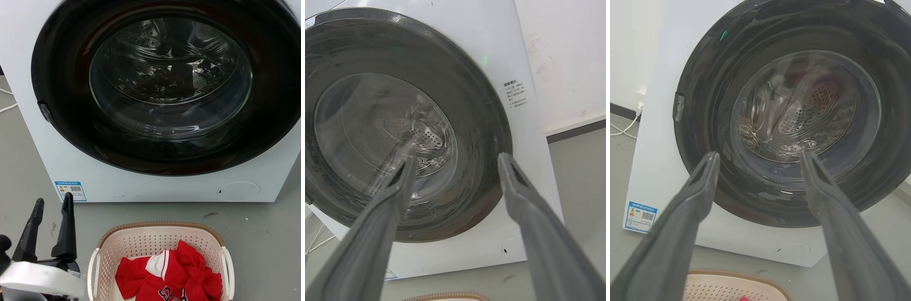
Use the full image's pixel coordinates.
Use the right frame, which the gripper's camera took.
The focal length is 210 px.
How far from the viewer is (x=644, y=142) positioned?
1.399 ft

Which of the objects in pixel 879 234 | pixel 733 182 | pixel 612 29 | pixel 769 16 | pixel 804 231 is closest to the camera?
pixel 769 16

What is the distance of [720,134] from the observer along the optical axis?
1.372 feet

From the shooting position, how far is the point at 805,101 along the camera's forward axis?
43.1 cm

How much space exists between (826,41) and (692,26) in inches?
8.66

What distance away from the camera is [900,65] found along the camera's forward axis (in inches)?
13.42

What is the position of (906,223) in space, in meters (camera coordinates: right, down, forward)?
(0.933, 0.469, 1.280)

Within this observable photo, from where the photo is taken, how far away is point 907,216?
4.496ft

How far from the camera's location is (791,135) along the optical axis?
0.481 metres

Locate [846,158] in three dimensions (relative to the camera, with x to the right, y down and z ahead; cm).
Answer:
(20.0, 1.8, 47.2)

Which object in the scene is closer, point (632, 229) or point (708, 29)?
point (708, 29)

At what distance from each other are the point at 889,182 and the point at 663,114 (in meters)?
0.501

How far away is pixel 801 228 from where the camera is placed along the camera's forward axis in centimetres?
60.0

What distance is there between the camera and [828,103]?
430mm

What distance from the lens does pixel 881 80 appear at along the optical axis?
360 mm

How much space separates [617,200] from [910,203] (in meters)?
1.897

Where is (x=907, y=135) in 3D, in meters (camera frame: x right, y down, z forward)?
(0.296, -0.030, 0.401)

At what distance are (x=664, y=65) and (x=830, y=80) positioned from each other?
30.8 cm

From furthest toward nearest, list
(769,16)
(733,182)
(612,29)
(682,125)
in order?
(612,29), (733,182), (682,125), (769,16)

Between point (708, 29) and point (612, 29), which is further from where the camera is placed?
point (612, 29)

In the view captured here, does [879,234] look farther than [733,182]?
Yes

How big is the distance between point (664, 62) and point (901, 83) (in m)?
0.421

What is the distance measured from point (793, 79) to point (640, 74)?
2.739ft
